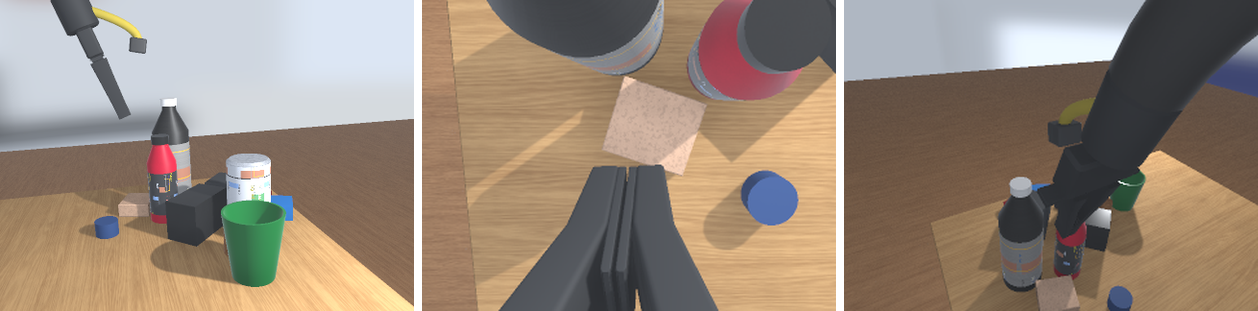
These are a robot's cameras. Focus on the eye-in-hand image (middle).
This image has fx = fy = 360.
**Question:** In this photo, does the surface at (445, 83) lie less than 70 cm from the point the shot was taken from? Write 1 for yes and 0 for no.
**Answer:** 0

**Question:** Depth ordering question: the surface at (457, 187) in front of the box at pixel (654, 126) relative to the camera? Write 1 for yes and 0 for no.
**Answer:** 0

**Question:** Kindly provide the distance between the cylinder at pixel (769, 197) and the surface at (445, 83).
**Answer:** 1024 mm or so.

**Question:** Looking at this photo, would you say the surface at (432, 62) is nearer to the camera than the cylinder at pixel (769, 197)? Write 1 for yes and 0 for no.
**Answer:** 0

